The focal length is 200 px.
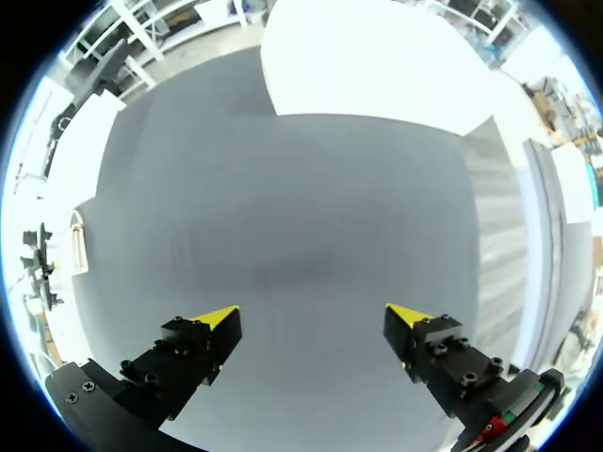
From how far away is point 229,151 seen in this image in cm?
29.6

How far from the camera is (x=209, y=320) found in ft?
0.29

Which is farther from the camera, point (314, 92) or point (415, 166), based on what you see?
point (415, 166)

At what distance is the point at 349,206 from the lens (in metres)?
0.29

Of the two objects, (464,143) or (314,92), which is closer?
(314,92)

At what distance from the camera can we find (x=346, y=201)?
287 millimetres

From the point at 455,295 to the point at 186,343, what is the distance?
377mm

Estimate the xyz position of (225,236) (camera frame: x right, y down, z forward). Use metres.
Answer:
(-0.132, 0.005, 0.287)

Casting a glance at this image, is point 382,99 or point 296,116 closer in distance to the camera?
point 382,99

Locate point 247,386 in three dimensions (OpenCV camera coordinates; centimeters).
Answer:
(-11.6, 27.6, 26.9)

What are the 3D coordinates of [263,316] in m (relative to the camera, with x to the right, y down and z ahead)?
(-0.073, 0.126, 0.278)

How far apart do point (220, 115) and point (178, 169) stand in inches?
5.11

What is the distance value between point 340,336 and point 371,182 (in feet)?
0.79

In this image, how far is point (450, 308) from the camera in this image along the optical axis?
272 millimetres

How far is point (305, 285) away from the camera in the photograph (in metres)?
0.28

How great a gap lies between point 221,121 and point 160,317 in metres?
0.39

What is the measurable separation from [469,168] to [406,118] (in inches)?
6.34

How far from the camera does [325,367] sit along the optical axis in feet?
0.89

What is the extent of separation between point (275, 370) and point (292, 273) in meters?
0.17

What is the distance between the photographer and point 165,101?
12.23 inches

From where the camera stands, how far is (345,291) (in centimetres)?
27.8
